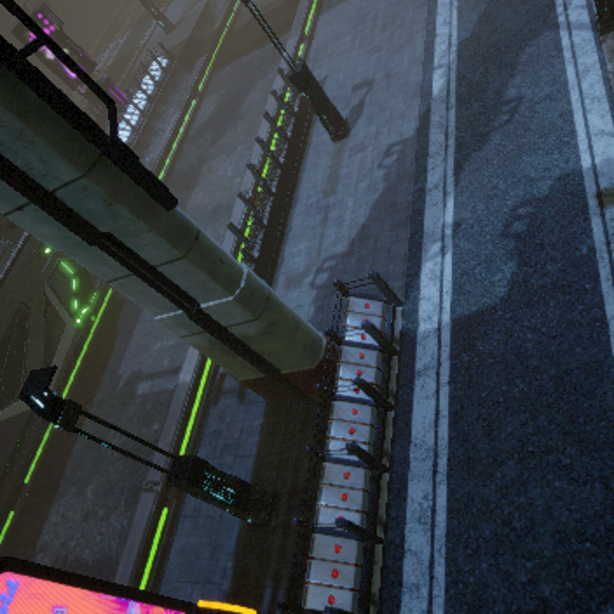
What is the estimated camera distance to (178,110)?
27227 mm

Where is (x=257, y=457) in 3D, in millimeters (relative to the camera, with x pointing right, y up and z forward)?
(-1016, -3182, 11967)

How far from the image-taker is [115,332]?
2046cm

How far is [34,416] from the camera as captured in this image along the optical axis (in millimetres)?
17628

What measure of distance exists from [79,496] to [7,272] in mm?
6982

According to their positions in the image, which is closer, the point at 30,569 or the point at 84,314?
the point at 30,569

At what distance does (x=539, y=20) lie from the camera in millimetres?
14602

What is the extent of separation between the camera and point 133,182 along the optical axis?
25.3ft

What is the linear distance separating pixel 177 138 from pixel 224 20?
9572 mm

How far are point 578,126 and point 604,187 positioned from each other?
2023 millimetres

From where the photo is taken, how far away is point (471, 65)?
15.2 m

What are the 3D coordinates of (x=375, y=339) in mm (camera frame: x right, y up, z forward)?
(1376, -616, 10850)

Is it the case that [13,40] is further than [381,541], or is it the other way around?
[13,40]

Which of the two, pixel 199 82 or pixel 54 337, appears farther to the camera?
pixel 199 82

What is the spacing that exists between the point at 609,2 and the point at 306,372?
35.5 ft

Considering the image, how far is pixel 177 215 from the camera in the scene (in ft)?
27.4

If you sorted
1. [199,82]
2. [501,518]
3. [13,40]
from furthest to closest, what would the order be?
[13,40]
[199,82]
[501,518]

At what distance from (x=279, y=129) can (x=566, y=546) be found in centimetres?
1340

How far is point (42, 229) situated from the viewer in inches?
332

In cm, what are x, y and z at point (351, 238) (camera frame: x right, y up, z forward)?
(117, 177, 1413)

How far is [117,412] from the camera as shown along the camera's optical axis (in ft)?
58.0

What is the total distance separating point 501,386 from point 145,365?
12138mm

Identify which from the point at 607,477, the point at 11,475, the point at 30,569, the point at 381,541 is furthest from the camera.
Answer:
the point at 11,475
